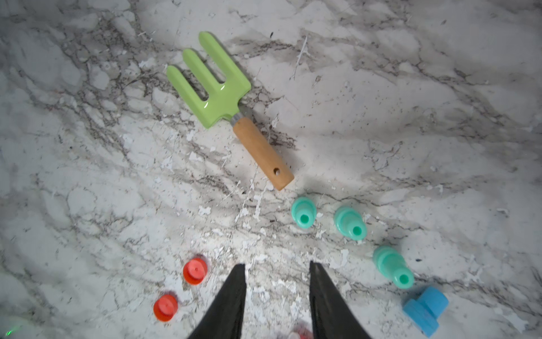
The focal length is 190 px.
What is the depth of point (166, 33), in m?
0.225
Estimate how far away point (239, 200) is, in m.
0.218
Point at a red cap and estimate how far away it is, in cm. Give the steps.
Position in the image: (194, 271)
Edge pixels: (187, 263), (203, 279)
Size in the image = √((203 − 187)² + (279 − 263)²) = 23 px
Real size ≈ 2.6 cm
Depth = focal length × real size / size in the image = 190 × 2.6 / 23 = 21.5 cm
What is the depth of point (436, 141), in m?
0.197
